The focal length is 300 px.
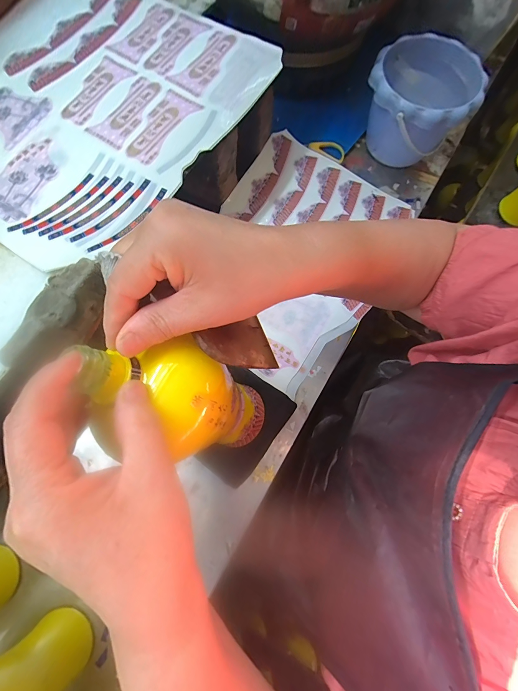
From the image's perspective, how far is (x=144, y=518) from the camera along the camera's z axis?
139mm

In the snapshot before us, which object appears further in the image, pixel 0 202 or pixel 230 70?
pixel 230 70

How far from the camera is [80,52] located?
39.1 cm

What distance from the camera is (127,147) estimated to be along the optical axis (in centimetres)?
35.1

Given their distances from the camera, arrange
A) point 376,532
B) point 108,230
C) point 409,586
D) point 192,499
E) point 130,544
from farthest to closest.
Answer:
point 192,499 > point 108,230 > point 376,532 > point 409,586 > point 130,544

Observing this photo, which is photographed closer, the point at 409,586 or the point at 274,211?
the point at 409,586

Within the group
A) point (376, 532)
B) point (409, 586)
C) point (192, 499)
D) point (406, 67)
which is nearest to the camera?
point (409, 586)

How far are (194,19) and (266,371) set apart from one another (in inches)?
18.96

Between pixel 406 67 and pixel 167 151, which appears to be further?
pixel 406 67

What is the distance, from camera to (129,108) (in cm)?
36.5

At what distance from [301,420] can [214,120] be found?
39.0cm

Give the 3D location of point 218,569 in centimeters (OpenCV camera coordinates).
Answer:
(-4.7, 25.7, 34.2)

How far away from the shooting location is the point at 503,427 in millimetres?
197

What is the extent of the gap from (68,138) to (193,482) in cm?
44.5

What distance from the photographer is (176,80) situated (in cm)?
37.5

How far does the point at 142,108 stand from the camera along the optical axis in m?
0.364

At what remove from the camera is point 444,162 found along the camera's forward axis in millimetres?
534

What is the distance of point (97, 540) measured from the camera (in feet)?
0.424

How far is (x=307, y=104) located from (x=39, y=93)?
0.425 metres

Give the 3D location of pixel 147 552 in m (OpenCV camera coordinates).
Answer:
(-0.051, 0.094, 0.136)

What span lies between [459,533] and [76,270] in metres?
0.370

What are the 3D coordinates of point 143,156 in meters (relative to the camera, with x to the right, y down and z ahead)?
(-0.134, -0.220, 0.347)

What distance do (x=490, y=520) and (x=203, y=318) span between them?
200mm
